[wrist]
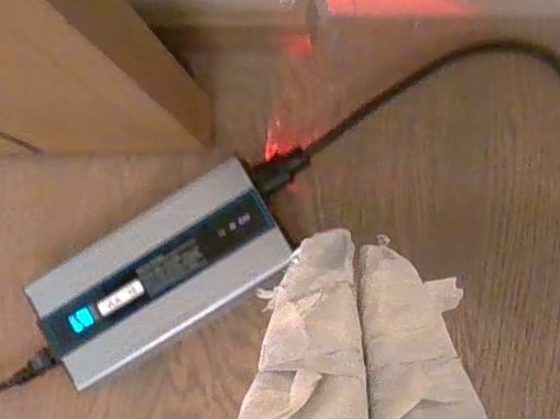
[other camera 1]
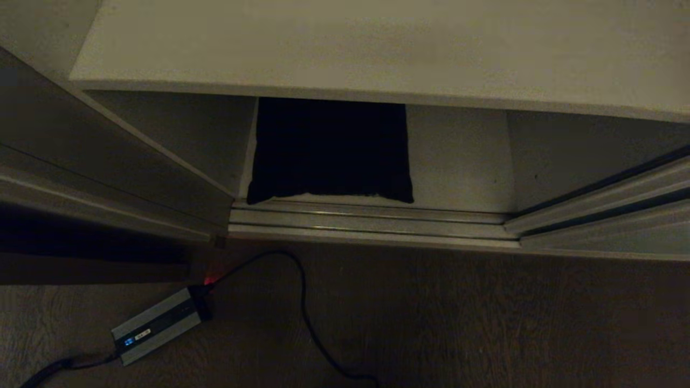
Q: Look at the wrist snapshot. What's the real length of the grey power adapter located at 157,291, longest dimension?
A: ~223 millimeters
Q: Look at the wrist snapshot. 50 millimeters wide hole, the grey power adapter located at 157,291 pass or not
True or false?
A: false
